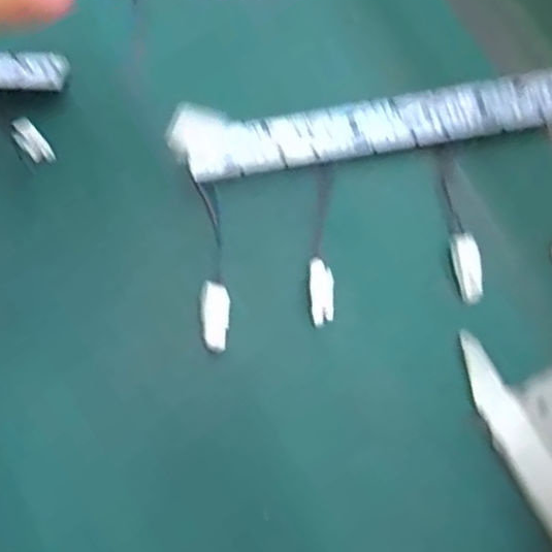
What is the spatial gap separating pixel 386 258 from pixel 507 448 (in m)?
0.10

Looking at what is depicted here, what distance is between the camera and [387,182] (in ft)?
1.18

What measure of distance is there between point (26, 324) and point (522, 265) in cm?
26.7

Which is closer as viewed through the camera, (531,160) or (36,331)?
(531,160)

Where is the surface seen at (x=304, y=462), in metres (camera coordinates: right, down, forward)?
(0.016, 0.103, 0.404)

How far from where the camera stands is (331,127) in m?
0.34

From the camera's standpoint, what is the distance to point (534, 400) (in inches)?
12.82

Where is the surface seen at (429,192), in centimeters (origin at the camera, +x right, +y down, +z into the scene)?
(7.6, -4.2, 35.4)

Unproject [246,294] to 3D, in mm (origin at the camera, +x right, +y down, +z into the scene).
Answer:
(-16, 10, 391)

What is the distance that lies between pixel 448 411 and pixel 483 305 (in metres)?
0.06

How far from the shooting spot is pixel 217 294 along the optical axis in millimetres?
324

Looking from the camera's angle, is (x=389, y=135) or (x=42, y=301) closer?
(x=389, y=135)

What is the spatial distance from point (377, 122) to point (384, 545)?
221mm

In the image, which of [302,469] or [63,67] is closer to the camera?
[63,67]

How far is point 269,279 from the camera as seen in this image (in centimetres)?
38.6

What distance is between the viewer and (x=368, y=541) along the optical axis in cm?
39.0

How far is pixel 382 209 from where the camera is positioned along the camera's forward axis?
36.1 cm

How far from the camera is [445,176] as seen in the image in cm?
35.2

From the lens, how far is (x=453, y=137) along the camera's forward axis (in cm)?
34.1

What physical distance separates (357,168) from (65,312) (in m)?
0.18
